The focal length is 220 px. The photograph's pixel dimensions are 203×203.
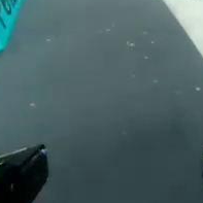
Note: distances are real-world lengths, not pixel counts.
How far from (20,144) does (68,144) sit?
83 millimetres

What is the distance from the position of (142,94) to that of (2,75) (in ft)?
0.979

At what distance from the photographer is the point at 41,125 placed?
325mm

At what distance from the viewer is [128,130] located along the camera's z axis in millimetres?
283

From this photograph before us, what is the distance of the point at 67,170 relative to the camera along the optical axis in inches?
10.71

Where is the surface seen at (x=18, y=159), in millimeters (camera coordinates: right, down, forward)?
(-39, 27, 93)

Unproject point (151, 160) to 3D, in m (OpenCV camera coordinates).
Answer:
(0.058, 0.071, 0.251)

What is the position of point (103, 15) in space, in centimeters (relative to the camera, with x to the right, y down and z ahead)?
(0.2, -19.1, 45.7)

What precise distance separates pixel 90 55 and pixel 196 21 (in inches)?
53.86

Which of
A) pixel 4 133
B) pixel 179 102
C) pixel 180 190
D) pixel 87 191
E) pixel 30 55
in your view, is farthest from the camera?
pixel 30 55

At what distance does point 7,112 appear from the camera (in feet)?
1.183

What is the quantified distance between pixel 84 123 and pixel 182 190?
0.521ft

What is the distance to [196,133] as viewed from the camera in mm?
252

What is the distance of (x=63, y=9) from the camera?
52.3cm

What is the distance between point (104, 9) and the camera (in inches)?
18.48

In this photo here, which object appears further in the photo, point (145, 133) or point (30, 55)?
point (30, 55)

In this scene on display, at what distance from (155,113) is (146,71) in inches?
3.06

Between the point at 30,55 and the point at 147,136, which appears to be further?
the point at 30,55

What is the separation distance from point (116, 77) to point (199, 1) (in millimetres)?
1666

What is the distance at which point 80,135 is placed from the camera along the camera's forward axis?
0.298 meters

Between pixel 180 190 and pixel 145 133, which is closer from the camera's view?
pixel 180 190

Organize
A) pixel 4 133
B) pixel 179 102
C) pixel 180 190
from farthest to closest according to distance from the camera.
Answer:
pixel 4 133 > pixel 179 102 > pixel 180 190

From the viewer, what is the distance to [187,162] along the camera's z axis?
0.774ft
